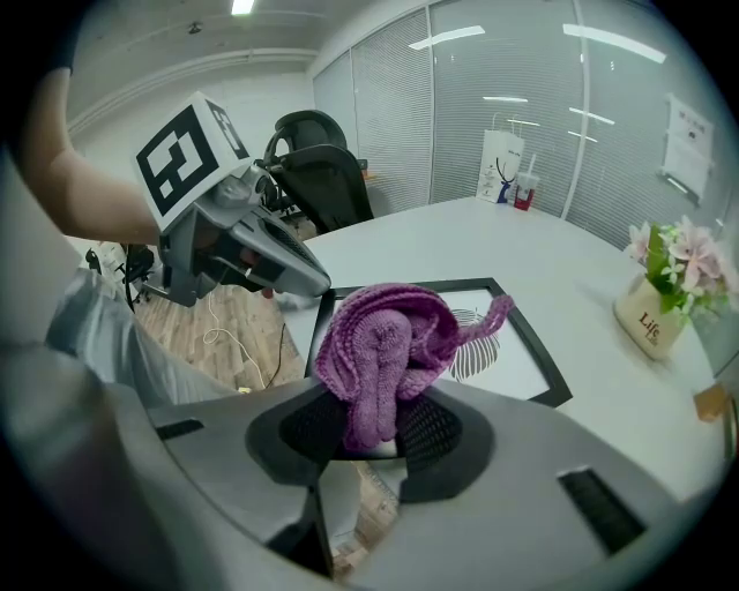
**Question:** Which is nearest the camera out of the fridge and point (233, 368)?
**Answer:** not in view

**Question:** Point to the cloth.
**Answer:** (382, 342)

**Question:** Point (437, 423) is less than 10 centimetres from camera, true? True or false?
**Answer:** true

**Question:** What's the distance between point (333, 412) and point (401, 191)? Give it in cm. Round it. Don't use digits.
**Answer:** two hundred eight centimetres

